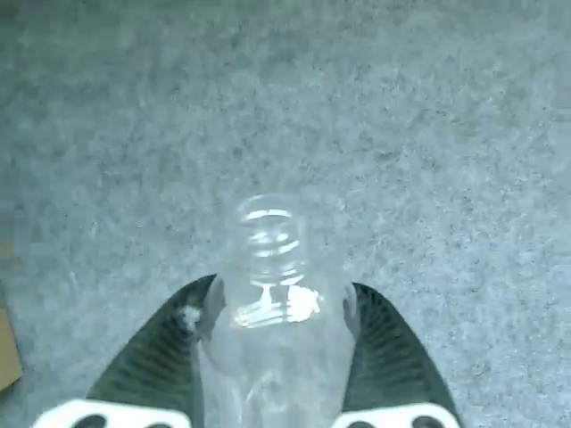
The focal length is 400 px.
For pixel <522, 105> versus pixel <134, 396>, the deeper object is pixel <522, 105>.
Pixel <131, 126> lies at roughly twenty-three centimetres from the camera.
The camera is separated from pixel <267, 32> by twenty-three centimetres.
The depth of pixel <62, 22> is twenty-three centimetres.
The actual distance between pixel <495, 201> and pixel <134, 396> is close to twenty-three centimetres.
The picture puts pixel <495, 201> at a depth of twenty-four centimetres.
